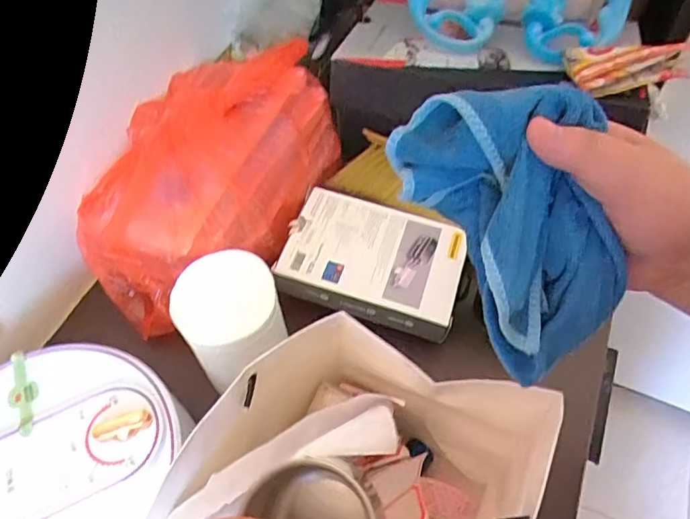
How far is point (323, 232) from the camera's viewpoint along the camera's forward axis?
522 millimetres

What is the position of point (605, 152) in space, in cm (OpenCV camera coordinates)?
(10.9, -4.5, 22.4)

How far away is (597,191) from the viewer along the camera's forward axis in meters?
0.229

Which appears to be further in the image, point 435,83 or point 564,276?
point 435,83

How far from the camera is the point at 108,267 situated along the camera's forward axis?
0.493 meters

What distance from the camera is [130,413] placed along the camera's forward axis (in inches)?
15.22

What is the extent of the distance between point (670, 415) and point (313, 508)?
3.779 feet

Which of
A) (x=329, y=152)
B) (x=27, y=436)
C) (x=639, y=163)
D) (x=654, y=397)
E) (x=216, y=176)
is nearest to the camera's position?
(x=639, y=163)

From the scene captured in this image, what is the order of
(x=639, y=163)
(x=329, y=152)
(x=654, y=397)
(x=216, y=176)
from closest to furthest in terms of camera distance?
(x=639, y=163), (x=216, y=176), (x=329, y=152), (x=654, y=397)

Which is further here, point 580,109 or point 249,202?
point 249,202

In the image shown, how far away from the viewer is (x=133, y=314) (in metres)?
0.522

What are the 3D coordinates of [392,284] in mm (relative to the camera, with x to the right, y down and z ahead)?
(45, 23, 504)

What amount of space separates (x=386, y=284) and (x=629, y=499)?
1018 millimetres

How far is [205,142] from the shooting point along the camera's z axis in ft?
1.622

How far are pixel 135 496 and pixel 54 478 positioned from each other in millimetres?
59

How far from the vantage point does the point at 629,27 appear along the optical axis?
60.2 cm

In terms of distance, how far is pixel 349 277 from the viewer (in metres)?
0.494

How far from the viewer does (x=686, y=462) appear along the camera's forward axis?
116.6 centimetres

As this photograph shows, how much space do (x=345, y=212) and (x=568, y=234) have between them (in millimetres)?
316

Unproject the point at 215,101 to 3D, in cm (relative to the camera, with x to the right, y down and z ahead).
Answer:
(-12.4, -15.1, 51.0)

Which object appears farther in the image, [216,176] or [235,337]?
[216,176]

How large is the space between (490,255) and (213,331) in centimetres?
24.9

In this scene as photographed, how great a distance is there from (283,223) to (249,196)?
1.73 inches
